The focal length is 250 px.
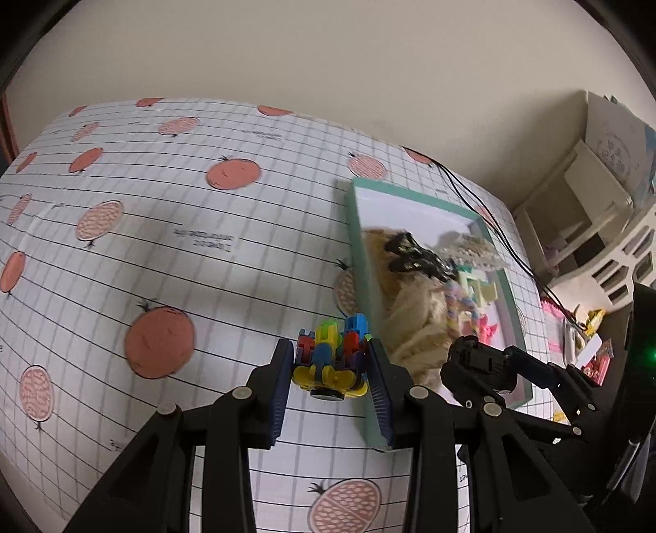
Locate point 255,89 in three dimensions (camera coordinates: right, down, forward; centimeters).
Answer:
(-13.6, -36.4, 36.0)

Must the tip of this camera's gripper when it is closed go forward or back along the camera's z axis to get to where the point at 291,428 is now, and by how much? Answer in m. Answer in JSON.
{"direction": "forward", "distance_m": 0.043}

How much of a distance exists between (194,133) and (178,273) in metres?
0.25

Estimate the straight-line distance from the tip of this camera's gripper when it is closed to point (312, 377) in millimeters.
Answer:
26

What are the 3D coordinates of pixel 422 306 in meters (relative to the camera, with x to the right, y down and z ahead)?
(0.079, 0.020, 0.198)

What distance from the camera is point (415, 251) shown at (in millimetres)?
232

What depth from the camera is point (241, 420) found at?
0.220 ft

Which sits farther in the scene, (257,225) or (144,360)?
(257,225)

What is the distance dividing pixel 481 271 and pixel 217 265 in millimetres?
342

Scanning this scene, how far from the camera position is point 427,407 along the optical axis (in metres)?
0.07

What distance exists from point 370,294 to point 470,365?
101mm

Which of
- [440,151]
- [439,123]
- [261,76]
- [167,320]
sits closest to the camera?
[167,320]

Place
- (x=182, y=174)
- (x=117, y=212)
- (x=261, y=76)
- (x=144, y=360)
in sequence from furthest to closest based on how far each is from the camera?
(x=261, y=76) → (x=182, y=174) → (x=117, y=212) → (x=144, y=360)

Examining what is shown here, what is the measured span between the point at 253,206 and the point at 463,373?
253 millimetres

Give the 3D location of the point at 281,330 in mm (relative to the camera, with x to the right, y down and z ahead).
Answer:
(-39, 41, 209)

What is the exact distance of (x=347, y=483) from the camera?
16.0 cm

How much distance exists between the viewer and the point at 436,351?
0.19 m

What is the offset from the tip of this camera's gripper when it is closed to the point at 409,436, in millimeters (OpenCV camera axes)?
(25, 12, -67)

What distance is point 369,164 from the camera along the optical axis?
14.18 inches

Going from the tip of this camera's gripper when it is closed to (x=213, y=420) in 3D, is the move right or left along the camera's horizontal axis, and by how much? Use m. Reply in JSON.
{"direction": "left", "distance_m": 0.034}

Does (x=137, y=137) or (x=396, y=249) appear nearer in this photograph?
(x=396, y=249)

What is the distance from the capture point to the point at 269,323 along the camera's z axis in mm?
209

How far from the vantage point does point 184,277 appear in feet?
0.67

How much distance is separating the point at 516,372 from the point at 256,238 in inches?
10.64

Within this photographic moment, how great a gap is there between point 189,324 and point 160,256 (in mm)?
78

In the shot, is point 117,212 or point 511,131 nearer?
point 117,212

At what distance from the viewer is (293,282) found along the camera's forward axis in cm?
23.3
